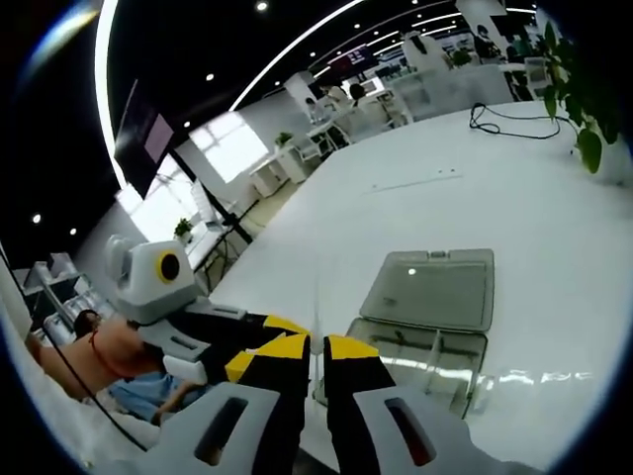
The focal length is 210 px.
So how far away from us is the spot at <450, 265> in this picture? Roughly 23.5 centimetres
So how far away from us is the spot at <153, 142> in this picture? Roughly 55.1 centimetres
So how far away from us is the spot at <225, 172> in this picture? Roughly 451.0 centimetres
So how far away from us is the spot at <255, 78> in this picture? Roughly 361.0 centimetres
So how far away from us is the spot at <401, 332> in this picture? Roughly 21.3 centimetres
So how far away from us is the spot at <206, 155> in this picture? Roughly 419.4 centimetres
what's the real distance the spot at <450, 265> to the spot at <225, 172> Roughly 519.2 centimetres
